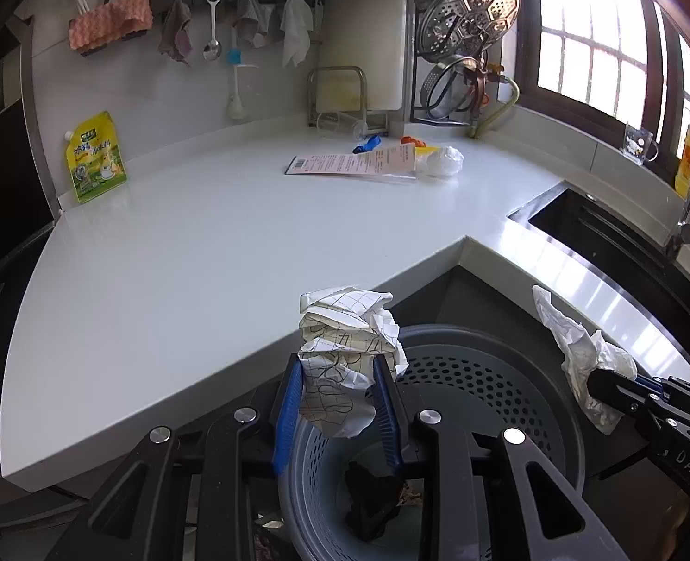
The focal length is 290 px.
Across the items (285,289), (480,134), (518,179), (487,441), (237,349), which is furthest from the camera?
(480,134)

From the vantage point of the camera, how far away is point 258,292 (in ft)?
0.66

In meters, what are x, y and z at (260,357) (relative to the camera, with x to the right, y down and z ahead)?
(-0.052, 0.048, 0.166)

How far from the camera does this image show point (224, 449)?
0.06m

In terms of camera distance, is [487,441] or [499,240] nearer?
[487,441]

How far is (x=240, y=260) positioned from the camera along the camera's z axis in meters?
0.23

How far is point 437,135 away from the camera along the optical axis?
643 millimetres

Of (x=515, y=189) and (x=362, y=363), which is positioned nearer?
(x=362, y=363)

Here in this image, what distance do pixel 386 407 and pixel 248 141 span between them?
66.4 cm

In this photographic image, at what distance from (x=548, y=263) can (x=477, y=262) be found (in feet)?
0.26

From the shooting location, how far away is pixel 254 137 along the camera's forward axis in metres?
0.61

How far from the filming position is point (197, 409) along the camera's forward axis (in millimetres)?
151

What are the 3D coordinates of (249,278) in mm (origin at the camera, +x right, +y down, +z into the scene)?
(-74, -2, 212)

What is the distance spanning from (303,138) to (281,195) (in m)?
0.33

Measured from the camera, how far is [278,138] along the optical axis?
0.59 metres

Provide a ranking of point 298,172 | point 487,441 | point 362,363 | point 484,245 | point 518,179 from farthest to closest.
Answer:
point 518,179, point 298,172, point 484,245, point 362,363, point 487,441

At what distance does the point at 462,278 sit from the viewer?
12.52 inches

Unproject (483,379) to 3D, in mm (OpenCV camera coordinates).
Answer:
(156, 109, 277)

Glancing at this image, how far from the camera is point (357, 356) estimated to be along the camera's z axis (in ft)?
0.39

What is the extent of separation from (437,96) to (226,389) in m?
0.63

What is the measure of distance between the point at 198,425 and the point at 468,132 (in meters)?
0.90

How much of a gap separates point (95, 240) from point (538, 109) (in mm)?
1100

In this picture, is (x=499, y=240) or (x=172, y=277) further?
(x=499, y=240)
